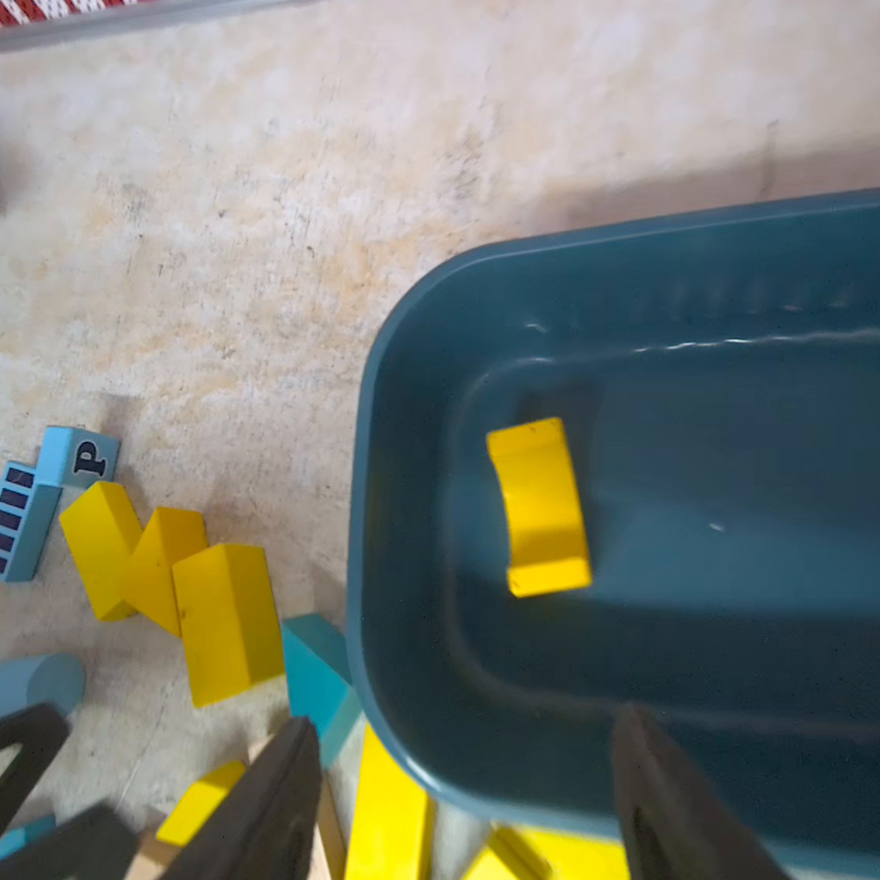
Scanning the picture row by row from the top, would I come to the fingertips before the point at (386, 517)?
No.
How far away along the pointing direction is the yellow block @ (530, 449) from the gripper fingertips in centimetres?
11.1 cm.
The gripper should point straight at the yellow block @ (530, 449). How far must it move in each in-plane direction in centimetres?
Right 2.5 cm; up 0.6 cm.
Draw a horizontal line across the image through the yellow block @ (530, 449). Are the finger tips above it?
No.
